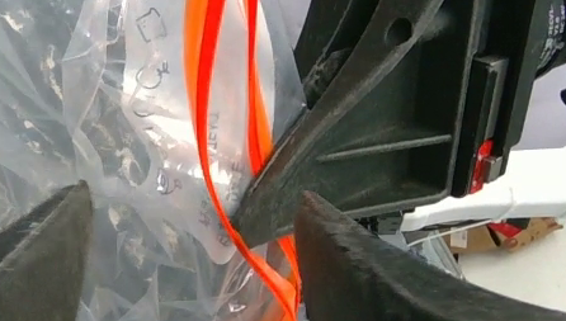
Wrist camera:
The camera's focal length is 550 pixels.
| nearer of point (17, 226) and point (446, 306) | point (446, 306) |
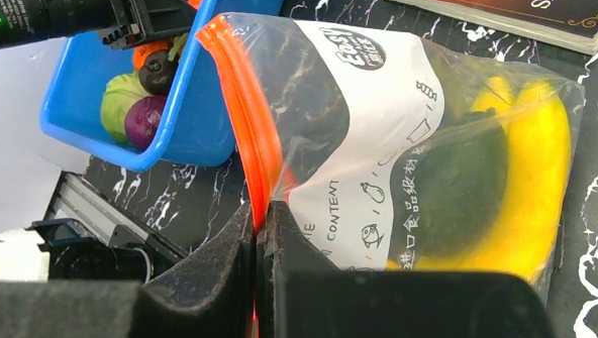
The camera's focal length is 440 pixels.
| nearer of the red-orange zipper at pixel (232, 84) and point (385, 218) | the red-orange zipper at pixel (232, 84) |
